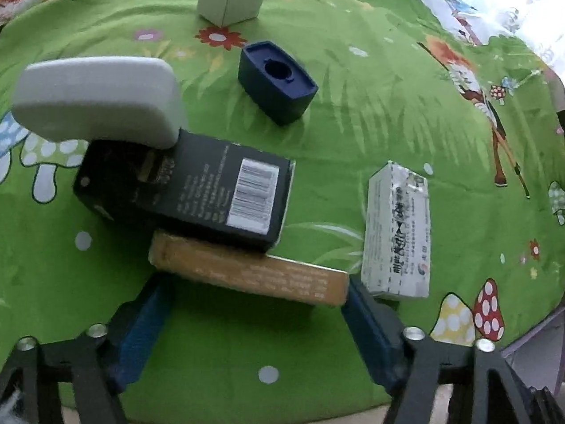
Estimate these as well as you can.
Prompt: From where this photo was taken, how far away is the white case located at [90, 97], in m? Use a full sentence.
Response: The distance between the lens and the white case located at [90, 97] is 0.065m.

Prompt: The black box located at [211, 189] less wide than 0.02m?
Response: no

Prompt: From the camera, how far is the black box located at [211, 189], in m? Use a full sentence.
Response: The depth of the black box located at [211, 189] is 0.099m.

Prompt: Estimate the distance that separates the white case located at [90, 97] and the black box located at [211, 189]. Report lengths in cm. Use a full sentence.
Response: The estimated distance from the black box located at [211, 189] to the white case located at [90, 97] is 5.3cm.

